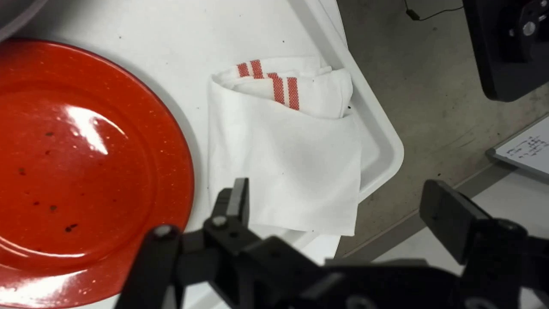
the surface at column 21, row 22 or the surface at column 269, row 152 farther away - The surface at column 269, row 152
range to the surface at column 378, row 71 - 1157 millimetres
the surface at column 76, row 230 distance from viewpoint - 317 millimetres
measured depth of the surface at column 52, row 150 - 294 millimetres
